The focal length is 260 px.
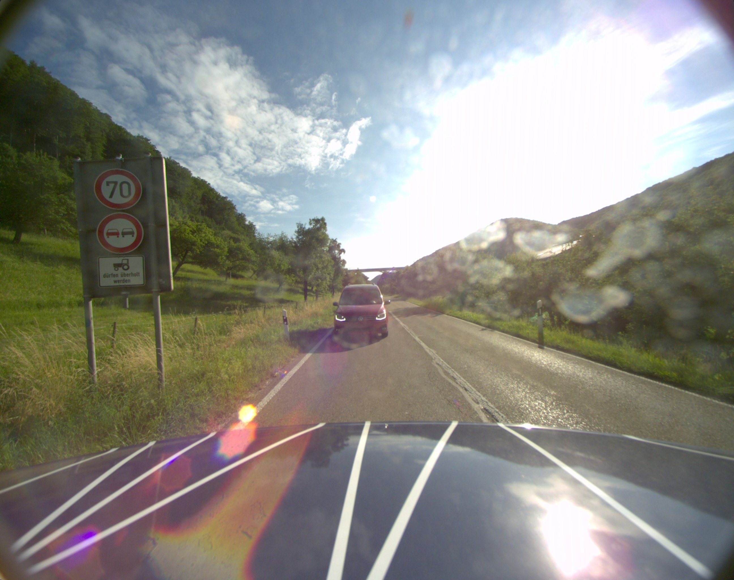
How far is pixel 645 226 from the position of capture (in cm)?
881

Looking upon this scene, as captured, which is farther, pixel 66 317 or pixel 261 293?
pixel 261 293

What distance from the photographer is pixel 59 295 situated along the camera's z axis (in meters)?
12.8

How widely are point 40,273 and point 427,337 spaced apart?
22512 mm

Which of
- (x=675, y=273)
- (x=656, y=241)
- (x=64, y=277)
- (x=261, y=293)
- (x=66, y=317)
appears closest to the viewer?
(x=675, y=273)

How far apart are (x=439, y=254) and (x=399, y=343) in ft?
58.3

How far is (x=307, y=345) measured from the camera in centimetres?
783

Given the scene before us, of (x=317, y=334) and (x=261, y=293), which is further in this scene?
(x=261, y=293)

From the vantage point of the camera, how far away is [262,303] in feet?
75.4

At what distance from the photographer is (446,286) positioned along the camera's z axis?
22.9 meters

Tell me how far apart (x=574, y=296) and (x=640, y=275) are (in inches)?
192

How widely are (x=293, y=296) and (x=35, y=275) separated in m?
19.9

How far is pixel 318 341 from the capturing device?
8787mm

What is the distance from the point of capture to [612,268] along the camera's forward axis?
857 centimetres

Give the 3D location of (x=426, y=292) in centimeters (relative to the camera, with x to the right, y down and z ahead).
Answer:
(1001, -15, 4490)

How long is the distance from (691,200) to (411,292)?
4518 centimetres

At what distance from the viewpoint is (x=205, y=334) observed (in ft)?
29.1

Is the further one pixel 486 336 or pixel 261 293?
pixel 261 293

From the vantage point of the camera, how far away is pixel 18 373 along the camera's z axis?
4220 mm

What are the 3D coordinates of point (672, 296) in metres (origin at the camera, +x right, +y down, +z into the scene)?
(7.14, 0.09, 6.05)

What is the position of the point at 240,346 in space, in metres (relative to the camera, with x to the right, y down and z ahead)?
(-3.59, 1.50, 7.23)

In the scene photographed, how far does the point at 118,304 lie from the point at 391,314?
15353 mm

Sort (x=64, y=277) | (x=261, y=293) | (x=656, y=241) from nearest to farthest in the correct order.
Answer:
(x=656, y=241) → (x=64, y=277) → (x=261, y=293)
